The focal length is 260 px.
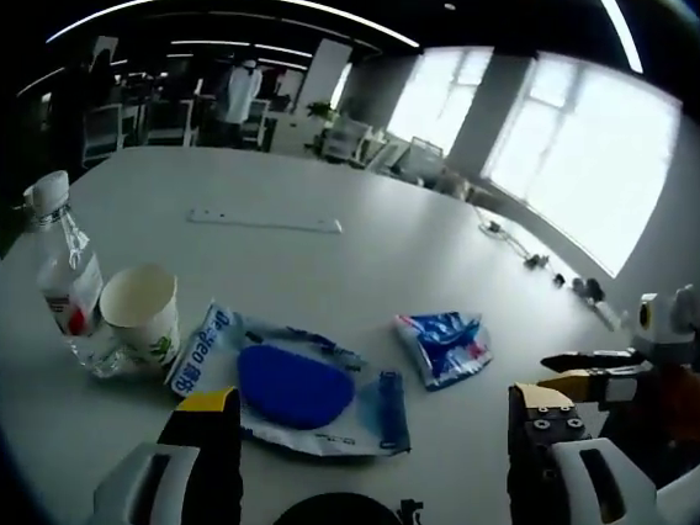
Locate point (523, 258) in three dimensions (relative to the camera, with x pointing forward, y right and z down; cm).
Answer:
(87.8, 68.5, -2.8)

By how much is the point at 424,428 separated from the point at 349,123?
342.4 cm

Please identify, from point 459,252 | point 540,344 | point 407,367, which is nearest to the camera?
point 407,367

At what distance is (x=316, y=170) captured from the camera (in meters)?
0.872

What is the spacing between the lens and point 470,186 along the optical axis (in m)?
2.091

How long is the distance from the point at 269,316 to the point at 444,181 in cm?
227.0

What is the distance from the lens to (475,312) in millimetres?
427

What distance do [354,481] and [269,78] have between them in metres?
6.174

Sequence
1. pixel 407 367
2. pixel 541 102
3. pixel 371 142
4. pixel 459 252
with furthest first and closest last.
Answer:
pixel 371 142 → pixel 541 102 → pixel 459 252 → pixel 407 367

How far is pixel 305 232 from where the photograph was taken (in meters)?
0.475

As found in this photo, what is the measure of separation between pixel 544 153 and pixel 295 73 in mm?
5144

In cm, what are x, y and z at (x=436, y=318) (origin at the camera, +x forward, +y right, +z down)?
(36.6, 12.8, 8.2)

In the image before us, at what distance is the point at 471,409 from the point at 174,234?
488 millimetres

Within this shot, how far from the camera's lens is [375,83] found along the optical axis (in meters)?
4.600

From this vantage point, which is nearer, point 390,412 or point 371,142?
point 390,412

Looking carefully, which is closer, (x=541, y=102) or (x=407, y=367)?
(x=407, y=367)

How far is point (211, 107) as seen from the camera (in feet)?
6.811

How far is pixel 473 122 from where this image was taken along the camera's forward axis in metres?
2.595

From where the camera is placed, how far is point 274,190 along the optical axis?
1.990 ft

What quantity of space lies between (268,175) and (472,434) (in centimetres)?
73.9

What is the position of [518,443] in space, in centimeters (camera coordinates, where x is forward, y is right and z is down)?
(6.1, 5.8, 6.3)

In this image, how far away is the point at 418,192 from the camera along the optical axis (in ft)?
3.618
